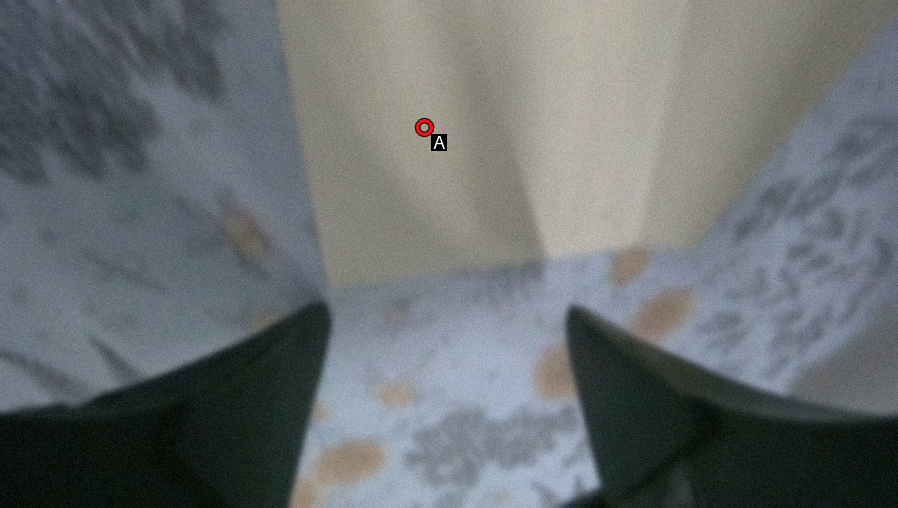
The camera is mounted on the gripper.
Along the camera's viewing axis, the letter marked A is 13 cm out.
